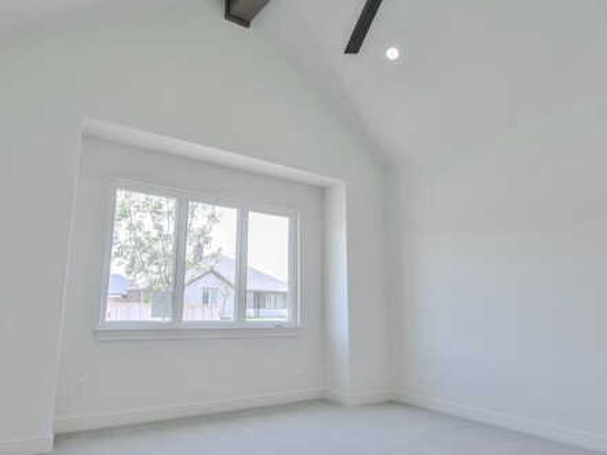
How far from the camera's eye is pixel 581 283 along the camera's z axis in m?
3.69

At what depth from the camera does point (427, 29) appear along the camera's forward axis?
387 centimetres

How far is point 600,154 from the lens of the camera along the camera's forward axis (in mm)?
3705

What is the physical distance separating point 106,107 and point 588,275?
4.18 meters

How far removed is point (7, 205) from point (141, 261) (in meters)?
1.30

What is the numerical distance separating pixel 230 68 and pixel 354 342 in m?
3.25

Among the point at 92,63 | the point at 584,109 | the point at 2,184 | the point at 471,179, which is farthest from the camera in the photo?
the point at 471,179

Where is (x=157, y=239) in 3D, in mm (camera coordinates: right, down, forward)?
(-1446, 122, 3916)

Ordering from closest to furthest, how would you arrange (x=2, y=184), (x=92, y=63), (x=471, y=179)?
(x=2, y=184)
(x=92, y=63)
(x=471, y=179)

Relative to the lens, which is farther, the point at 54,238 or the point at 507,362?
the point at 507,362

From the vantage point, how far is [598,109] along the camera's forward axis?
3756 mm

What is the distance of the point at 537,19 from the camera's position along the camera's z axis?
3.47 metres

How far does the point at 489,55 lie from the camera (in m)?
3.83

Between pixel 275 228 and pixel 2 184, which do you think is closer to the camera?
pixel 2 184

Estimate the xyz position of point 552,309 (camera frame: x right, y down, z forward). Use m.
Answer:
(2.09, 0.70, 3.81)

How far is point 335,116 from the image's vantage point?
5.04 meters

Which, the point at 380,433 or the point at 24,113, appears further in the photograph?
the point at 380,433

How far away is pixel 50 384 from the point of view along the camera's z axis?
8.95 feet

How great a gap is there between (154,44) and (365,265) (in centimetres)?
326

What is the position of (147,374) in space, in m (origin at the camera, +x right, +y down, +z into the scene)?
(-1.42, 1.34, 3.61)

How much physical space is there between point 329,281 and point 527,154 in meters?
2.38

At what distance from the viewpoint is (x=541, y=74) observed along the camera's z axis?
3.79 meters

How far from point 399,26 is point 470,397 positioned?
3.59 metres
